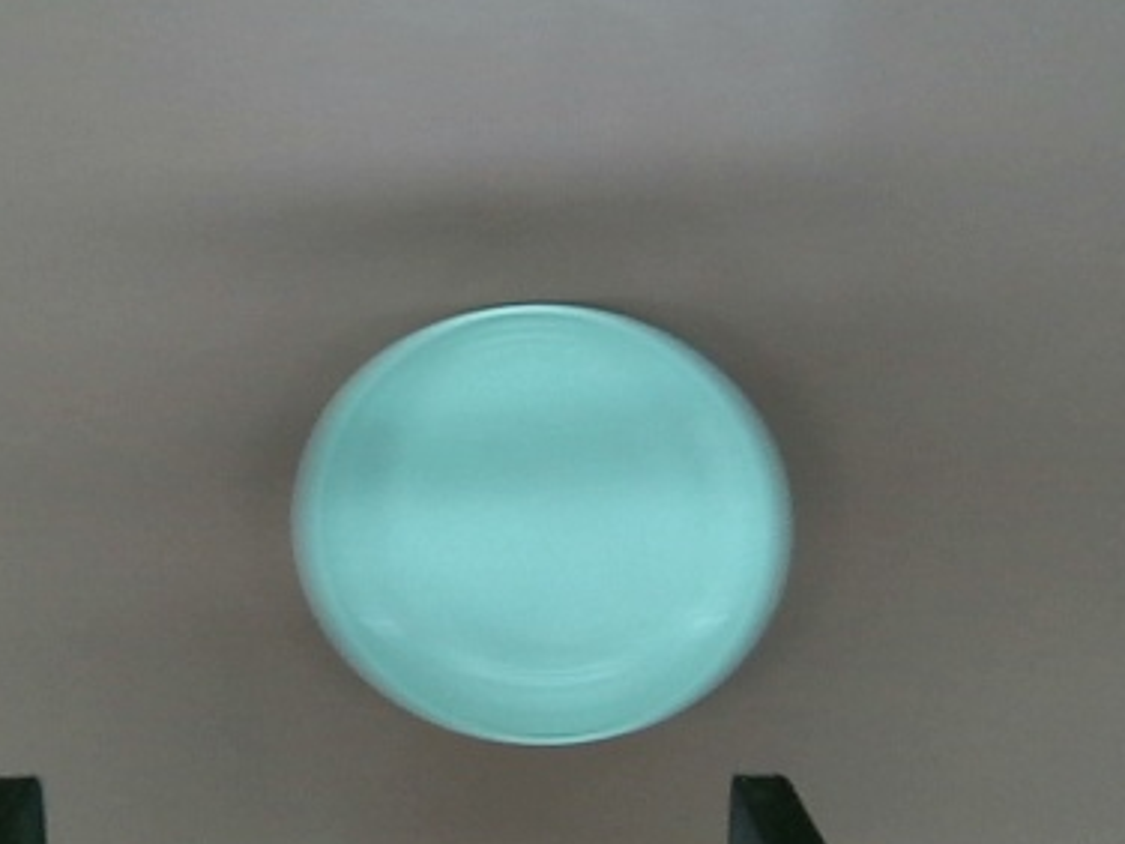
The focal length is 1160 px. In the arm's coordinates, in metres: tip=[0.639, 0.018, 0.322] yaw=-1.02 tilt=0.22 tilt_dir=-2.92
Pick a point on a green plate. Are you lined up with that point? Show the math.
Green plate: pixel (543, 525)
Where the gripper would land: (495, 278)
Gap right in the picture ≈ 0.020 m
Gap up in the picture ≈ -0.106 m
Picture right, in the arm's axes = (cos(yaw), sin(yaw)) = (cos(-1.02), sin(-1.02)) = (0.523, -0.852)
Picture up, in the arm's axes = (-sin(yaw), cos(yaw)) = (0.852, 0.523)
Move = gap right * picture right + gap up * picture up = 0.020 * (0.523, -0.852) + (-0.106) * (0.852, 0.523) = (-0.080, -0.072) m
New position = tip + move = (0.639, 0.018) + (-0.080, -0.072) = (0.559, -0.054) m
Distance to move = sqrt((-0.080)^2 + (-0.072)^2) = 0.108 m
Lined up (within 0.02 m)? 0.108 >= 0.02, so no
